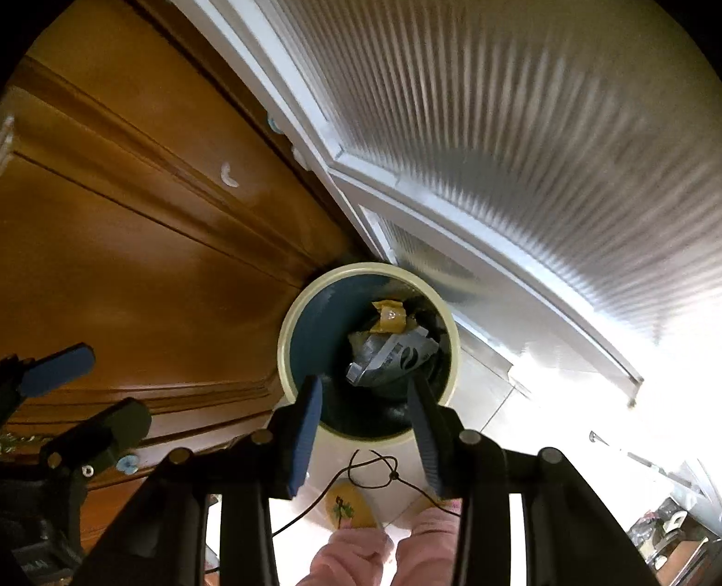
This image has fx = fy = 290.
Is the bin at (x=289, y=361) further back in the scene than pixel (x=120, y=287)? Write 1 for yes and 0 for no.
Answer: 1
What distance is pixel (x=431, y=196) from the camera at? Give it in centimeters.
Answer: The camera is 15.1 centimeters from pixel (x=431, y=196).
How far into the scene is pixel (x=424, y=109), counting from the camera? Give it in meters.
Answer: About 0.094 meters from the camera.
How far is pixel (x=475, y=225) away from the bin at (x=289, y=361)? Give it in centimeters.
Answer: roughly 30.5 centimeters
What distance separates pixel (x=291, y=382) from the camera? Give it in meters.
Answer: About 0.361 meters from the camera.
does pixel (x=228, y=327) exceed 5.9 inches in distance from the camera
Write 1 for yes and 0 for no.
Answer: 1
